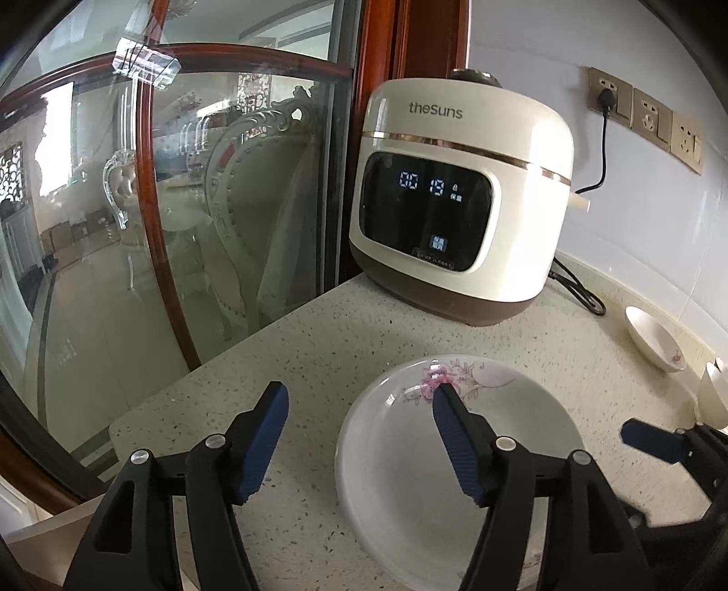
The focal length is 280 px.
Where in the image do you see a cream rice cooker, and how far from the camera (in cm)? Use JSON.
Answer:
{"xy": [460, 200], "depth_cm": 18.0}

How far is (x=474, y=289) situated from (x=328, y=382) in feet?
0.44

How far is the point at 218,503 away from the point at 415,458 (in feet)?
0.39

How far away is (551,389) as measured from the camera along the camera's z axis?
19.3cm

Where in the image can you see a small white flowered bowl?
[655, 339]

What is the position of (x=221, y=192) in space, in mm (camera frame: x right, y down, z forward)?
(-187, -163, 324)

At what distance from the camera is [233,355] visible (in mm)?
200

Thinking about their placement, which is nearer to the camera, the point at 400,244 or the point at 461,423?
the point at 461,423

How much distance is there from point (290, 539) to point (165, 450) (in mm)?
92

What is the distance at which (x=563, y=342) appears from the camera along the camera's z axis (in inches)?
9.79

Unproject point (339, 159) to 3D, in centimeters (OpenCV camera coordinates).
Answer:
(-3.1, -24.7, 40.8)

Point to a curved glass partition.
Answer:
[137,227]

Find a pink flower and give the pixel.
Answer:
(437, 378)

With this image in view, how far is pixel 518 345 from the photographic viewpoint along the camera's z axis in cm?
23.9

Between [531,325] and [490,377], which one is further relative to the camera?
[531,325]

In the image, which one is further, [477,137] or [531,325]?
[531,325]

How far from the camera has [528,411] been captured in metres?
0.15

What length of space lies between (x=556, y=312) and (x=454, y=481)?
27.8 centimetres

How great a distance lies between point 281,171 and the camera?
0.39m

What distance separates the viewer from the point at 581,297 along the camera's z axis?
33.3cm

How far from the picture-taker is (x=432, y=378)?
0.17 meters
